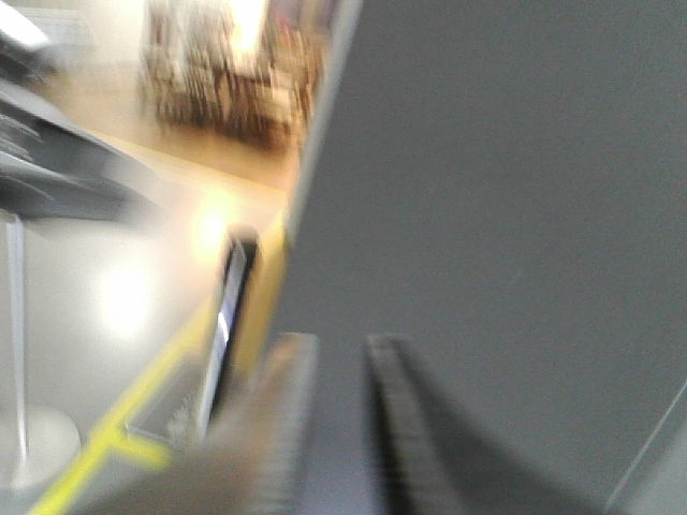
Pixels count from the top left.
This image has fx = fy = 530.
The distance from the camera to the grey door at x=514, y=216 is 19.7 inches.
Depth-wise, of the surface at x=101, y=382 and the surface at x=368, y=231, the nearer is the surface at x=368, y=231.
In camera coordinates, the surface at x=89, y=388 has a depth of 66.2 inches.
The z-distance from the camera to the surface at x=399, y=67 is 18.7 inches.
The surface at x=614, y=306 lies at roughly 20.3 inches from the camera.
